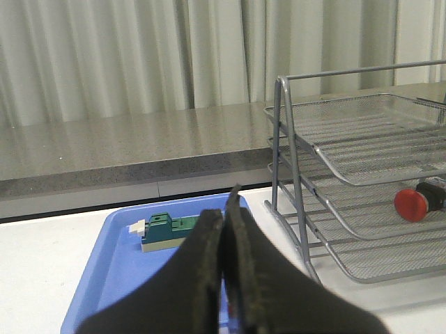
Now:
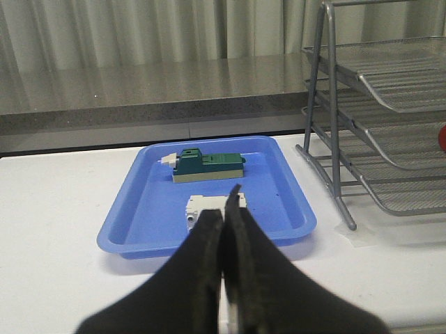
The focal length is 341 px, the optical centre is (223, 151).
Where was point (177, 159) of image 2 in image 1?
[146, 226]
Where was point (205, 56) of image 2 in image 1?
[173, 106]
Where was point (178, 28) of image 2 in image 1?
[145, 82]
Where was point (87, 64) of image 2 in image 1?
[52, 118]
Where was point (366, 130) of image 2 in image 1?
[327, 200]
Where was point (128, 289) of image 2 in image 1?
out of view
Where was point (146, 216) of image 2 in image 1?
[114, 295]
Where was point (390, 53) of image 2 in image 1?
[345, 110]
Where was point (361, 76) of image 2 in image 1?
[317, 149]
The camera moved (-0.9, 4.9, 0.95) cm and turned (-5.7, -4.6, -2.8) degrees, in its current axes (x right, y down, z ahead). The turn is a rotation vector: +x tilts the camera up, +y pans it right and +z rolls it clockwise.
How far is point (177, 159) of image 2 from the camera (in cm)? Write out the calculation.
Match in image 1: (146, 226)
Lens distortion: small
Without the rotation = (146, 226) rotated by (5.7, 4.6, 2.8) degrees = (173, 187)
Disparity in y = 187 - 159 = 28 px
Pixels from centre = 187 - 151 = 36 px
Depth = (focal length * move down - pixels from centre * move ahead) / disparity = (341 * 4.9 - 36 * 0.95) / 28 = (1670.9 - 34.2) / 28 = 1636.7 / 28 = 58.5 cm
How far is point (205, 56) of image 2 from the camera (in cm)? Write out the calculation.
Match in image 1: (173, 106)
Lens distortion: small
Without the rotation = (173, 106) rotated by (5.7, 4.6, 2.8) degrees = (203, 70)
Disparity in y = 70 - 56 = 14 px
Pixels from centre = 70 - 151 = -81 px
Depth = (focal length * move down - pixels from centre * move ahead) / disparity = (341 * 4.9 - (-81) * 0.95) / 14 = (1670.9 - (-76.95)) / 14 = 1747.85 / 14 = 124.8 cm
